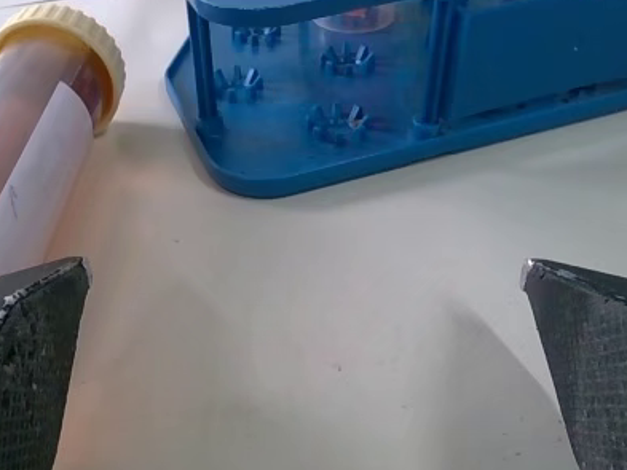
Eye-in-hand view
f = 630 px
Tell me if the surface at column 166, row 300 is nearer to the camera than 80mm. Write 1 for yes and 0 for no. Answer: 0
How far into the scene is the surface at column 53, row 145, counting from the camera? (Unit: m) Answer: 0.126m.
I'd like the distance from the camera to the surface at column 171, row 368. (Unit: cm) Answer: Approximately 11.4cm.
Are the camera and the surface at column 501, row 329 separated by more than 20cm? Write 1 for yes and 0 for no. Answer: 0
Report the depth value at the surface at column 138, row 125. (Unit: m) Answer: It's 0.176m away.
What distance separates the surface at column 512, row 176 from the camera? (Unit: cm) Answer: It's about 16.2cm away.
